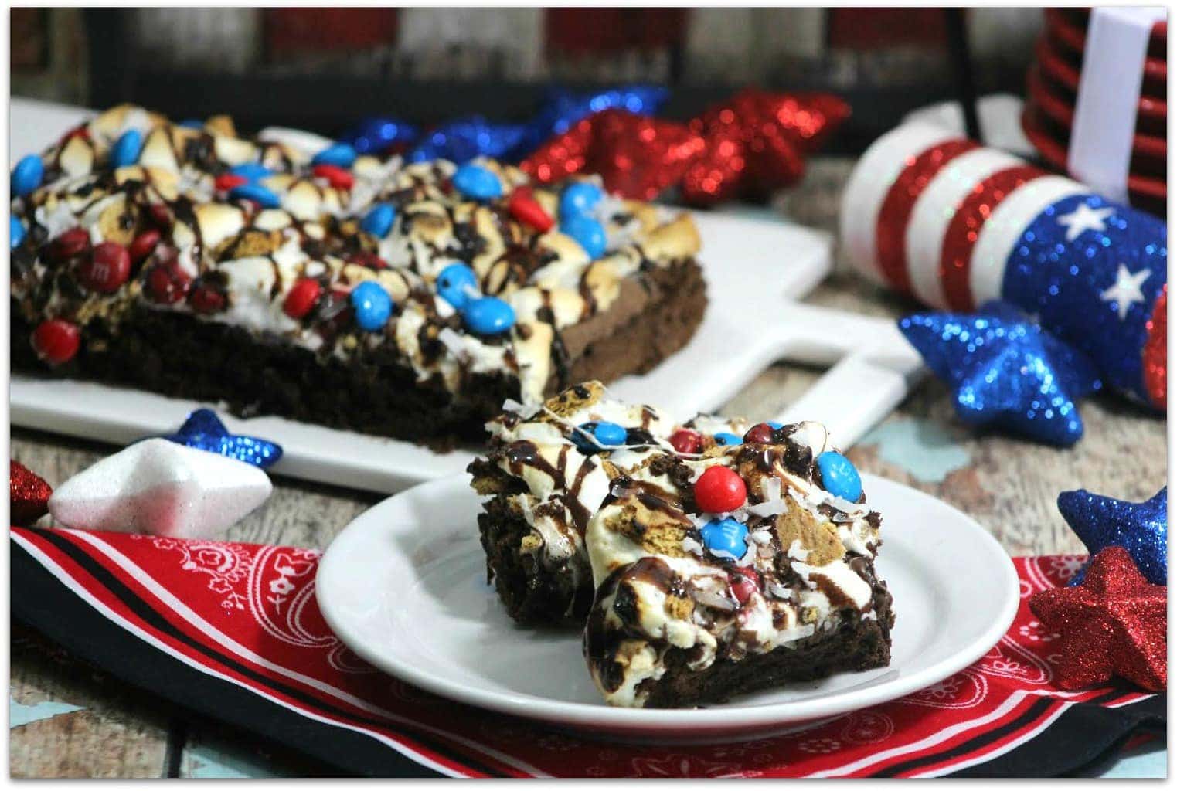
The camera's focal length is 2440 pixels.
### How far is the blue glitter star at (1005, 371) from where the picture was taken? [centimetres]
80.9 centimetres

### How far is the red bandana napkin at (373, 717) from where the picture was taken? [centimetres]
62.9 centimetres

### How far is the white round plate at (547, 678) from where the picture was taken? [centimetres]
63.4 centimetres

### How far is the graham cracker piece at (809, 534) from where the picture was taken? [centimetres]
61.9 centimetres

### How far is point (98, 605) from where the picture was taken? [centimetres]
66.8 centimetres

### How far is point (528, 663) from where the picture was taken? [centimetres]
64.0 centimetres

